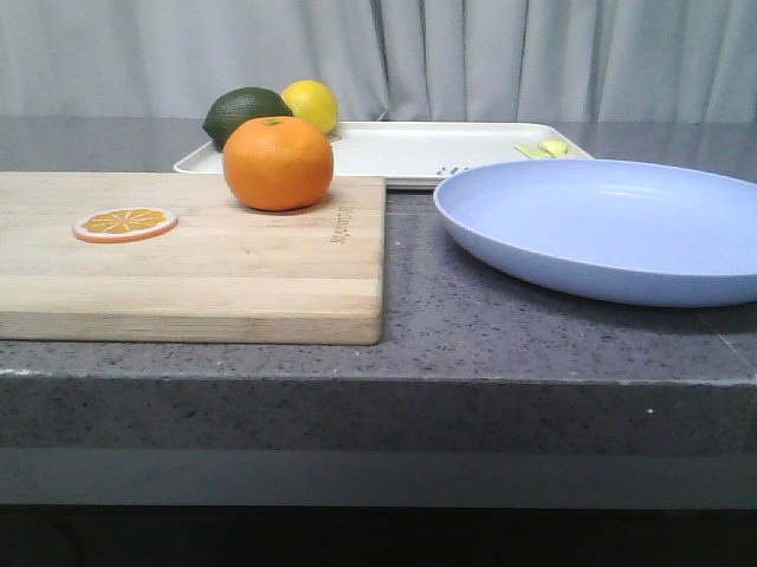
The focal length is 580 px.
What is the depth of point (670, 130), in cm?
84.9
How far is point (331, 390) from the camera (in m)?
0.245
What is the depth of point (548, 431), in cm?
25.1
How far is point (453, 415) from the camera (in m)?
0.248
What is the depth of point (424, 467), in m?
0.284
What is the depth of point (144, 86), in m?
0.829
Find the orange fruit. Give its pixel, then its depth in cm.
(272, 163), 36.2 cm
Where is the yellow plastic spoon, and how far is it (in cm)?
(555, 148), 60.2 cm
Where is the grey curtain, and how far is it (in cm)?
(381, 60), 79.8 cm
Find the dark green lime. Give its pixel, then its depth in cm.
(234, 108), 58.4 cm
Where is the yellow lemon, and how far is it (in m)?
(309, 100), 0.639 m
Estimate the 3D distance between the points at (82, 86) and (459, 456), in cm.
78.9
